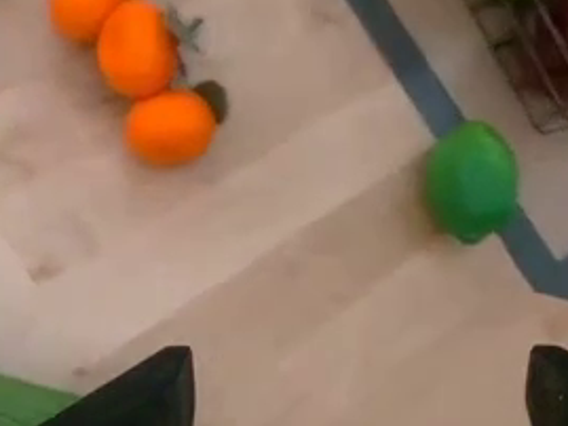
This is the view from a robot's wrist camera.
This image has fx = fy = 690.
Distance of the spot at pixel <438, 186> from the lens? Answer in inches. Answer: Looks like 15.0 in.
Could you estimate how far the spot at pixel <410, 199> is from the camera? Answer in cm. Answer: About 39.9 cm from the camera.
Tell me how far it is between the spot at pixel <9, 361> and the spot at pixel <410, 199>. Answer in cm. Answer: About 23.1 cm apart.
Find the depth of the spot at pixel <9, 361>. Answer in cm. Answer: The spot at pixel <9, 361> sits about 31.6 cm away.
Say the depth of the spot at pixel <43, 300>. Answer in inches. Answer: Approximately 12.9 in.
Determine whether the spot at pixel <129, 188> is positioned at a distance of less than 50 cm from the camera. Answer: Yes.
